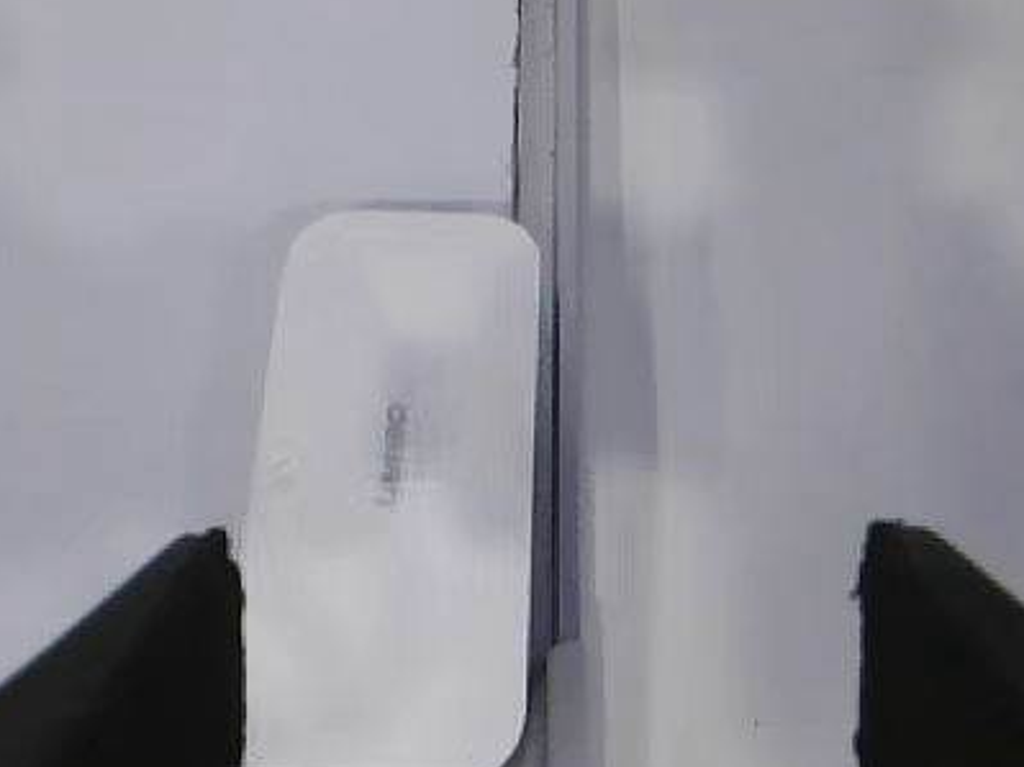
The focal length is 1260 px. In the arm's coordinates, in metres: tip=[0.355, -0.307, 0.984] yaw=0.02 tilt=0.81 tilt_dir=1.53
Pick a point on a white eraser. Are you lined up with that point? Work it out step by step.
White eraser: at (386, 532)
Where the gripper would land if lowered straight down: (490, 735)
Error right in the image ≈ -0.022 m
Error up in the image ≈ 0.040 m
Image right, in the arm's axes = (cos(yaw), sin(yaw)) = (cos(0.02), sin(0.02)) = (1.000, 0.020)
Image up, in the arm's axes = (-sin(yaw), cos(yaw)) = (-0.020, 1.000)
Move = error right × image right + error up × image up = -0.022 × (1.000, 0.020) + 0.040 × (-0.020, 1.000) = (-0.023, 0.040) m
Goal = tip + move = (0.355, -0.307) + (-0.023, 0.040) = (0.332, -0.267) m
Distance to move = √((-0.023)² + 0.040²) = 0.046 m
Lined up (within 0.02 m)? 0.046 ≥ 0.02, so no
